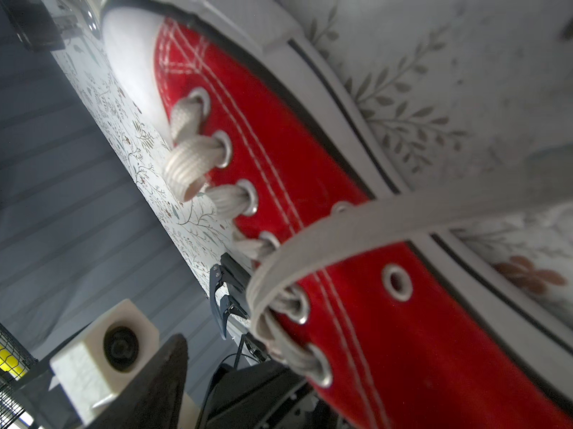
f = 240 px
What's the distance between the spot at 145,24 and the spot at 56,305? In millimetres, please. Answer in JSON.
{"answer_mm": 588}
I'd like to know the distance between the spot at 64,214 and the spot at 89,201. In millimetres, please. Answer in JSON.
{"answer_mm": 47}
Could you estimate how far the spot at 210,326 is from the camera? In millimetres, please. Answer in JSON.
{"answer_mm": 643}
Using depth, how far is the spot at 115,285 from the spot at 210,326? In millimetres, please. Answer in JSON.
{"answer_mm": 261}
Say the depth of the spot at 64,214. In millimetres, please. Answer in JSON.
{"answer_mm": 439}
Work out how far the spot at 105,193 is from the camera's viewpoint. In millimetres, please. Answer in JSON.
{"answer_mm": 480}
If I'm looking through this camera, how far away is the spot at 56,305? In millimetres, please. Answer in JSON.
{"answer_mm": 434}
what depth is the spot at 145,24 at
In millimetres, please. Answer in JSON.
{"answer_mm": 70}
